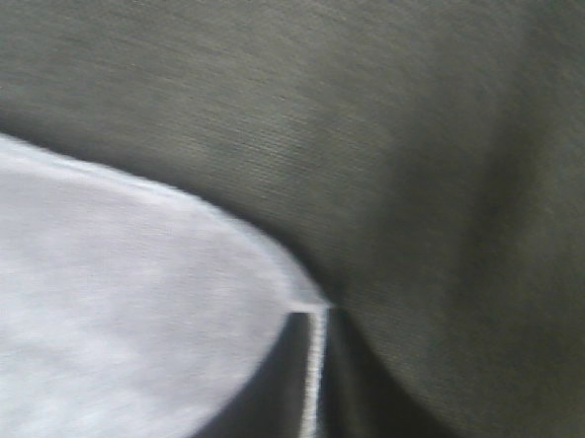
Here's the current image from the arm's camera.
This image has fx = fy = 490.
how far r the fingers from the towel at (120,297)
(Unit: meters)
0.076 meters
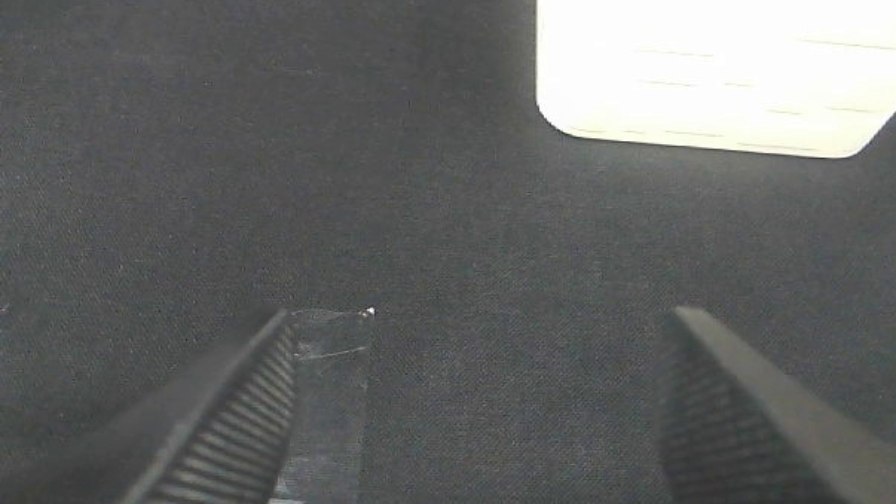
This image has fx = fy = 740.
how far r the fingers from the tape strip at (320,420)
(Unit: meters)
0.270 meters
